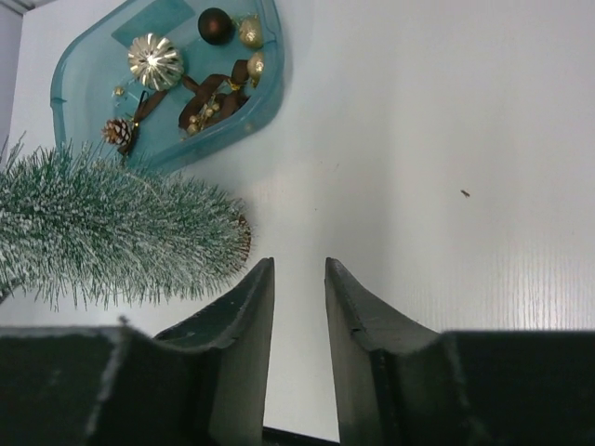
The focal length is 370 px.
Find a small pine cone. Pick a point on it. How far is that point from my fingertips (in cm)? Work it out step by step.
Where the fingertips would meet: at (298, 266), depth: about 14.9 cm
Small pine cone: at (116, 132), depth: about 54.8 cm
Forward = object depth - fingertip depth = 54.8 - 14.9 = 39.9 cm
Right of the fingertips: about -27.9 cm
Down from the fingertips: about -15.8 cm
Distance = sqrt(forward^2 + right^2 + down^2) = sqrt(39.9^2 + (-27.9)^2 + (-15.8)^2) = 51.2 cm
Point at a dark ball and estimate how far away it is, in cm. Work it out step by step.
Location: (216, 25)
Opposite edges: (198, 26), (233, 26)
Apparent size = 233 - 198 = 35 px
Actual size: about 4.8 cm
Distance from the camera = focal length * actual size / apparent size = 370 * 4.8 / 35 = 50.7 cm
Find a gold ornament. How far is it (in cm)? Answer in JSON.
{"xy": [251, 30], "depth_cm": 47.7}
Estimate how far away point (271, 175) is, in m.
0.47
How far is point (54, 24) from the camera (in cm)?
70.5
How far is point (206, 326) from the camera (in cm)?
8.0
